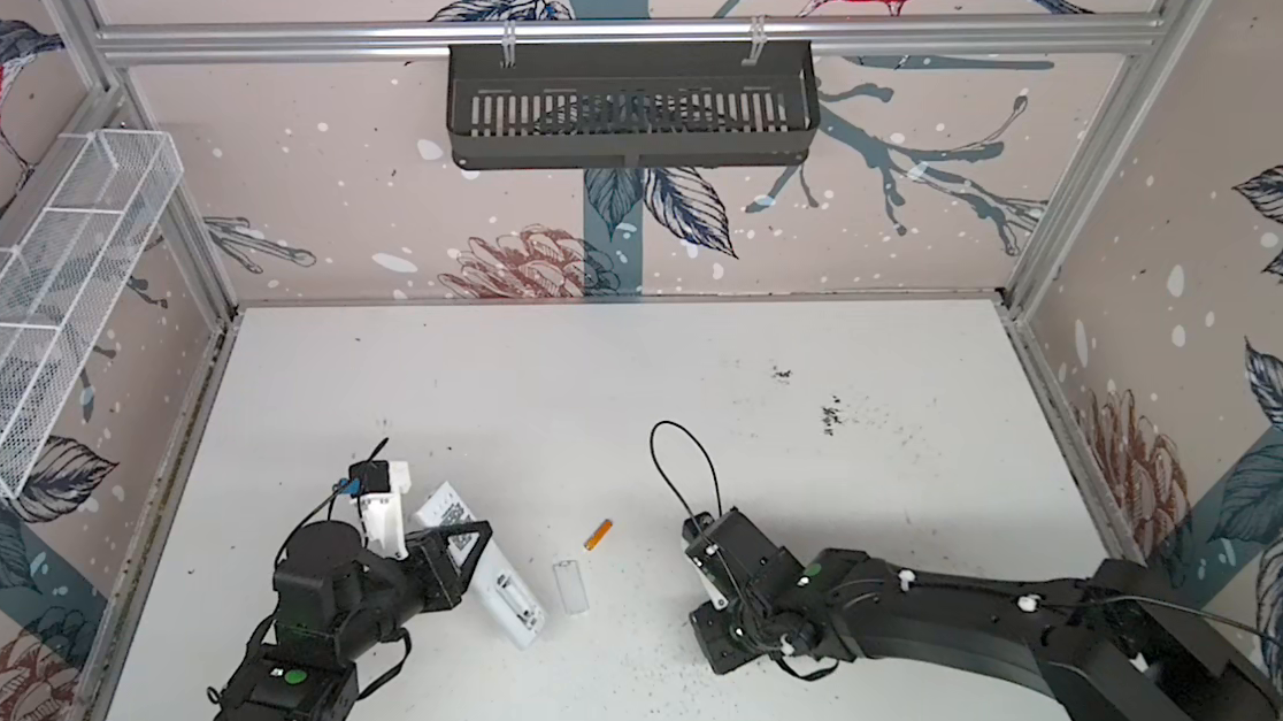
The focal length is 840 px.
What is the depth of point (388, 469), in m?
0.764
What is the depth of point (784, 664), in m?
0.786
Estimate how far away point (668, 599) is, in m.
0.943
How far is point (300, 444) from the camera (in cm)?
110.0
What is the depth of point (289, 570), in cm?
62.9
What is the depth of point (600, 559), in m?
0.980
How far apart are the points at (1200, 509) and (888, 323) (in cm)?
44.7
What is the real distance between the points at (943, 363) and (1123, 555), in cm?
32.0
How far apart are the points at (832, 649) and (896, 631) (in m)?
0.070
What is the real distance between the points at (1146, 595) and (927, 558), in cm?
50.4
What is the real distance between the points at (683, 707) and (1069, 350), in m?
0.745
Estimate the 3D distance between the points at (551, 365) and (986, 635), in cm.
73.9
